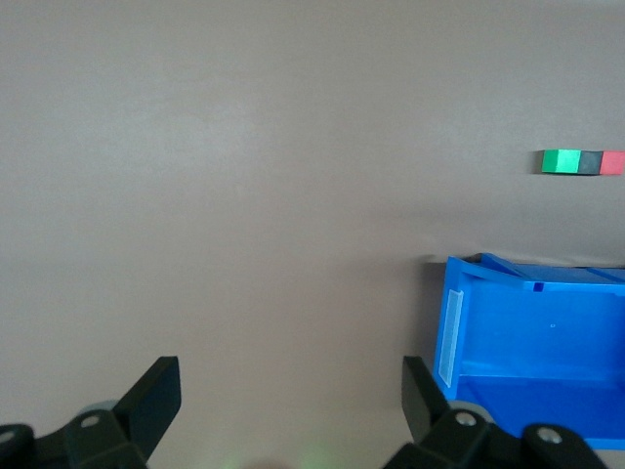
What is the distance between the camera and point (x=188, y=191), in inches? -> 23.9
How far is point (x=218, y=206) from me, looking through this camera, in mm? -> 613
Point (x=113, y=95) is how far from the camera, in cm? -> 58.0
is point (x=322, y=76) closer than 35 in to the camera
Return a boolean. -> true
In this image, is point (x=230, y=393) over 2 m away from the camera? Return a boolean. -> false
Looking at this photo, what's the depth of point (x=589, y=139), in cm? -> 59.0
